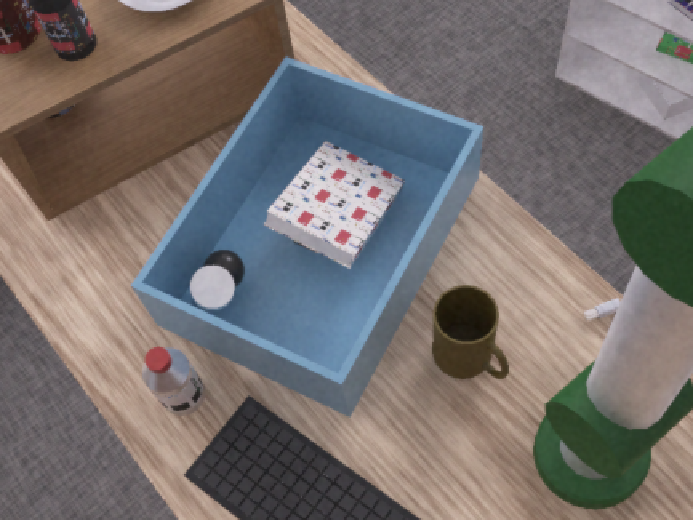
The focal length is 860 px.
The distance from the camera to the cap seen at (212, 287) is 112.0cm.
The straight-line distance between the cap seen at (212, 287) and the mug seen at (466, 324) is 33.7cm.
The surface at (212, 396) has a depth from the camera of 112.5cm.
Judging by eye, the surface at (141, 106) is 135.0cm from the camera.
Of the surface at (413, 82) and the book seen at (335, 204), the shallower in depth is the book seen at (335, 204).
The z-distance from the camera to the mug seen at (466, 324) is 113.6cm.
From the lens, the surface at (661, 189) is about 51.2cm away.
From the lens, the surface at (237, 432) is about 108.0cm away.
